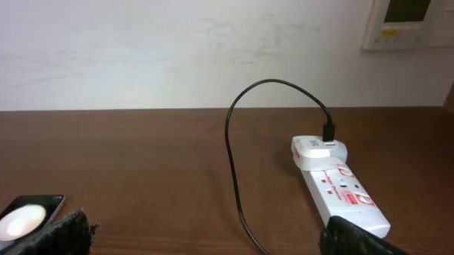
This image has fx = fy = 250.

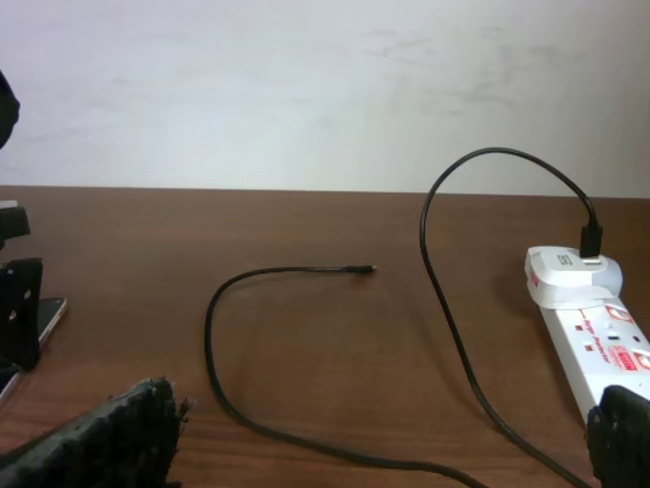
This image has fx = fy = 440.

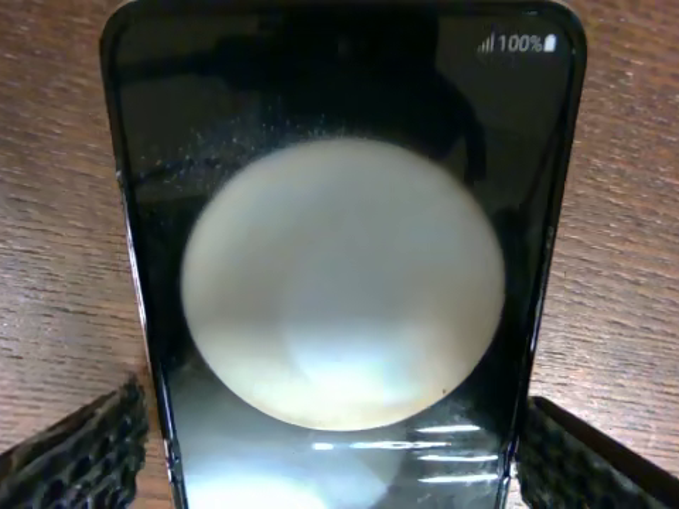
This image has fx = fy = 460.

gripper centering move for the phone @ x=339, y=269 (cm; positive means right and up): [+0, +3]
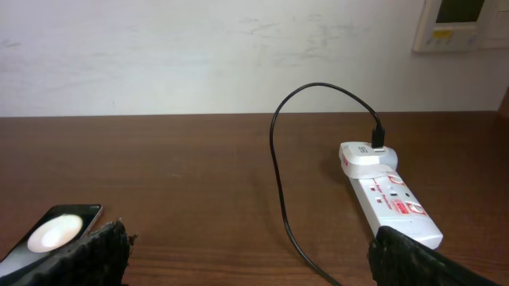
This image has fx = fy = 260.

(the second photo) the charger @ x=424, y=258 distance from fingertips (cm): 38
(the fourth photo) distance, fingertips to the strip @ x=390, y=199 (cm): 29
